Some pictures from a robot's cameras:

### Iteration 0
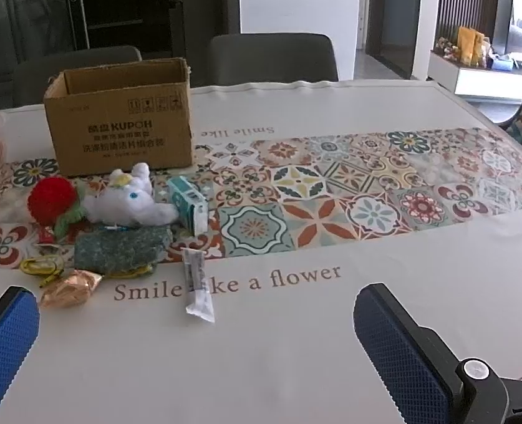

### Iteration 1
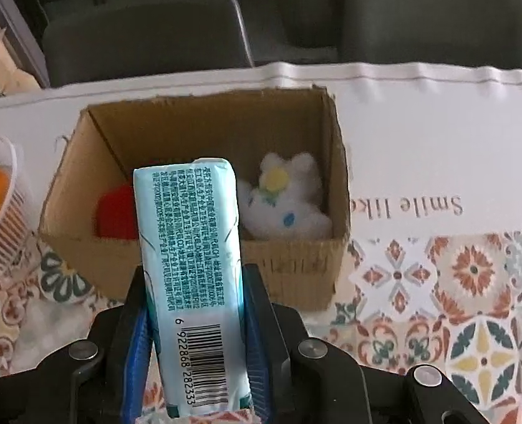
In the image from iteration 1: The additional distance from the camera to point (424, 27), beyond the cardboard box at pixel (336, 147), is 25.0 centimetres.
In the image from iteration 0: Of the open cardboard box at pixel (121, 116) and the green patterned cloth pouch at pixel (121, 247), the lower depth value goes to the green patterned cloth pouch.
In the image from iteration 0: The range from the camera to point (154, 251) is 42.2 centimetres.
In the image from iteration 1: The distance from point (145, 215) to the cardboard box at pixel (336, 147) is 22.9 centimetres.
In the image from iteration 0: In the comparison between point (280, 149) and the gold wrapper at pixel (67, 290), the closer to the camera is the gold wrapper at pixel (67, 290).
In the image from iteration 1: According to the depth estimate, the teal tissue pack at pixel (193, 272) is 9.5 centimetres from the camera.
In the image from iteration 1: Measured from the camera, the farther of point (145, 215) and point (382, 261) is point (382, 261).
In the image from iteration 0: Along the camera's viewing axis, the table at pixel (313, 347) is 39.1 centimetres out.
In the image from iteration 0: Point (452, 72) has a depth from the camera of 248.4 centimetres.
